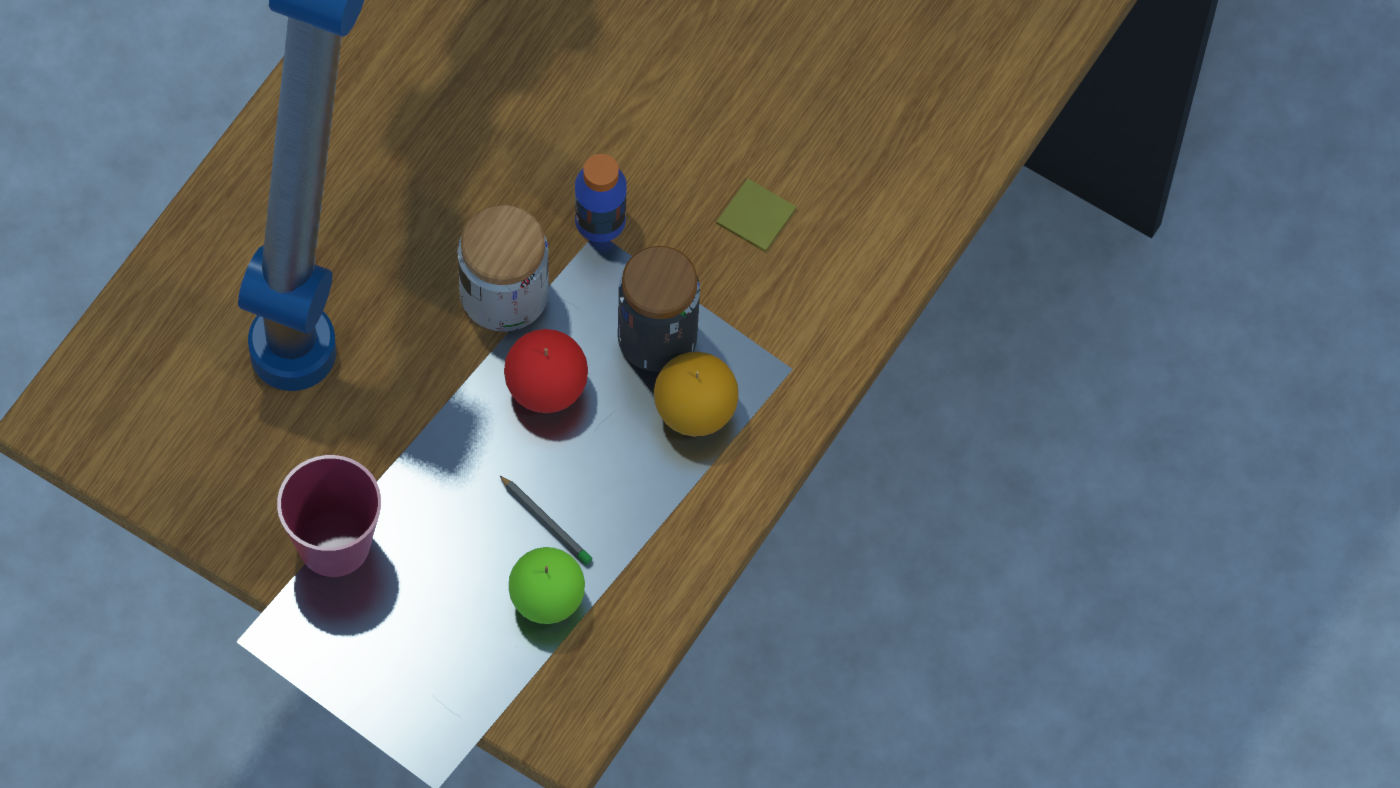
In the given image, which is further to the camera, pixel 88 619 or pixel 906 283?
pixel 88 619

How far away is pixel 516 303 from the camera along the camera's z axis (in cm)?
400.9

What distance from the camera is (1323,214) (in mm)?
5033

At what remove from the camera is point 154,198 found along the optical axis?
5005mm

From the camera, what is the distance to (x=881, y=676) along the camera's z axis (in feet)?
15.747

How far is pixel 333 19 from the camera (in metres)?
3.656

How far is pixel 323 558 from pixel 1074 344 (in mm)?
1286

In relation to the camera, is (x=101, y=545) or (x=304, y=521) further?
(x=101, y=545)

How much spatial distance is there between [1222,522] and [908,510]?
1.069 feet

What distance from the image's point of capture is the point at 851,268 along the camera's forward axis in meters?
4.097

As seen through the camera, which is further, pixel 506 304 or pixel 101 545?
pixel 101 545

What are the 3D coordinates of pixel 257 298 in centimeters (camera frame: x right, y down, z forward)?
(-36.8, -7.9, 391.2)

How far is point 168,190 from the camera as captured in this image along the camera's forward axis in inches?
197.23

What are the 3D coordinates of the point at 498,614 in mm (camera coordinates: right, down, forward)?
(-169, 185, 3952)

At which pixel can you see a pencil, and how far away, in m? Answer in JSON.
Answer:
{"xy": [547, 521], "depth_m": 3.980}

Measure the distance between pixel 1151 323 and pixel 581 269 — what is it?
3.474 feet

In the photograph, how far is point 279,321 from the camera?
3.925 metres

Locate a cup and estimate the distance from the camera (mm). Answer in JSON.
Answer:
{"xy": [330, 513], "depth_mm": 3982}

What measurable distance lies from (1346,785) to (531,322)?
1160 millimetres
